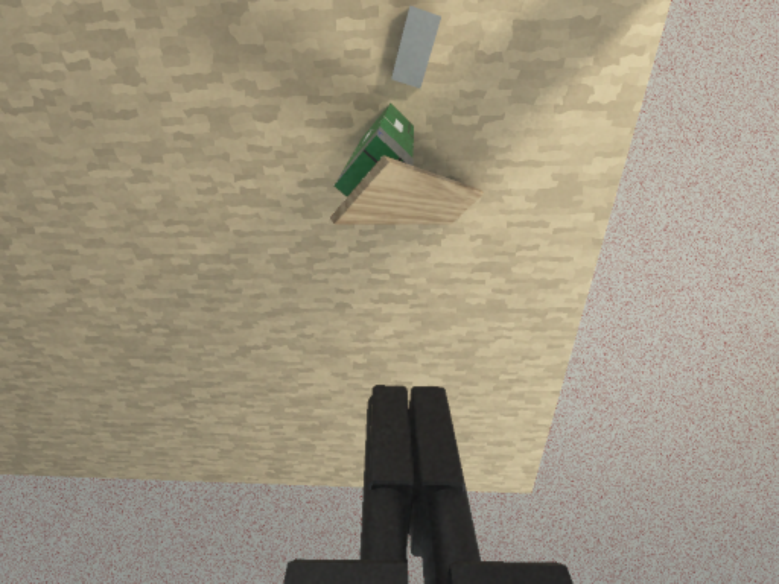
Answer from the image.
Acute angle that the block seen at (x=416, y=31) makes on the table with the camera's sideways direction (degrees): 74
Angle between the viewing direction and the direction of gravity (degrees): 33
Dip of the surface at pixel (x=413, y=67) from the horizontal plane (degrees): 0
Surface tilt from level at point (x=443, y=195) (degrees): 58
